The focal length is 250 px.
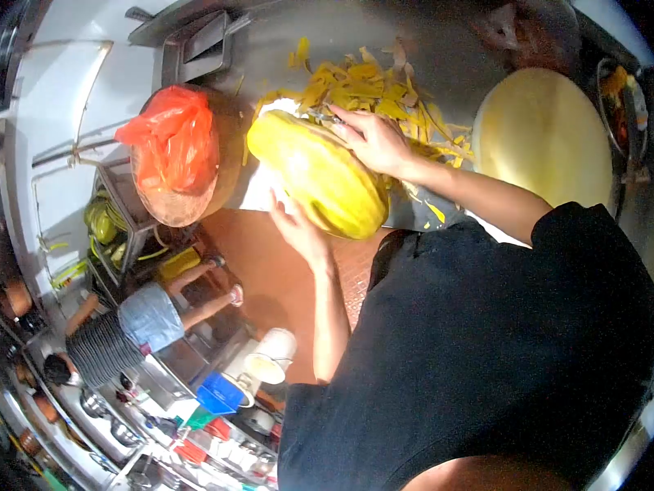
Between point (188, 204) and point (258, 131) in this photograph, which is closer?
point (258, 131)

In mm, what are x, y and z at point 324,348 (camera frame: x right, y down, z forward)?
(-3, 185, 426)

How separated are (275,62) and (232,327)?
83.37 inches

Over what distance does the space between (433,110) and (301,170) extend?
0.322 m

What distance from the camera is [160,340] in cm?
112.2

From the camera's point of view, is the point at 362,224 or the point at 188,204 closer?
the point at 362,224

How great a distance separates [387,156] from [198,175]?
44.0 centimetres

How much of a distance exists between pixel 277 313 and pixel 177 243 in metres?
0.960

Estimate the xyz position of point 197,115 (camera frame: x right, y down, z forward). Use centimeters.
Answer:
(-25.7, -26.1, 40.6)

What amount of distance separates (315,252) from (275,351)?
1.525m

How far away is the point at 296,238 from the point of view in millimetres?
413

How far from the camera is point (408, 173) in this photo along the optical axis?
0.320 metres

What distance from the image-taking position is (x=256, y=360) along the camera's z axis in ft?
5.598

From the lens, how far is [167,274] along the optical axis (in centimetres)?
174.9

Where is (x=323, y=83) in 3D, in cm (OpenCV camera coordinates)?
(-0.6, -36.0, 47.8)

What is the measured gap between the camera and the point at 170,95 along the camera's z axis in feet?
1.353

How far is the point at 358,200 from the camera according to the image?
16.53 inches

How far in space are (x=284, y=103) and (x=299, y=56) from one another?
0.419 feet

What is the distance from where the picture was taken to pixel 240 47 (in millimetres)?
488

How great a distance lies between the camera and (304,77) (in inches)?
19.15
